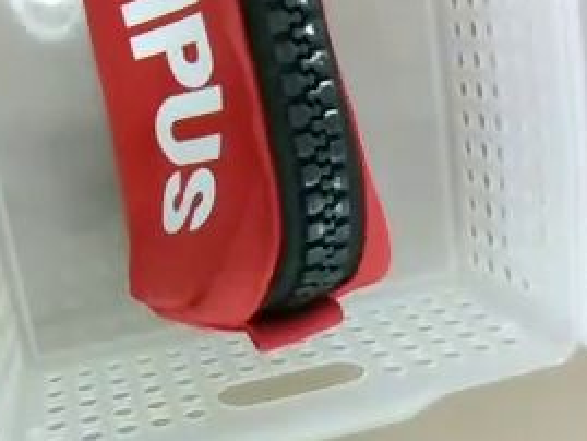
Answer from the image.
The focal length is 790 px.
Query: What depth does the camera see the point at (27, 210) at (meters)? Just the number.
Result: 0.29
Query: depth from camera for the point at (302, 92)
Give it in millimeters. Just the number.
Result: 201
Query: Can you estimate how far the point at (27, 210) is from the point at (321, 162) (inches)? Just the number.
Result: 5
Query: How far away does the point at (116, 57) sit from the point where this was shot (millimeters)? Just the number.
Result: 247
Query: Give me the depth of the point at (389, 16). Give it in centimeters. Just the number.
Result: 32
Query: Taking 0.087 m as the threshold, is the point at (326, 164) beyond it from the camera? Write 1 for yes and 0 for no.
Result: 1
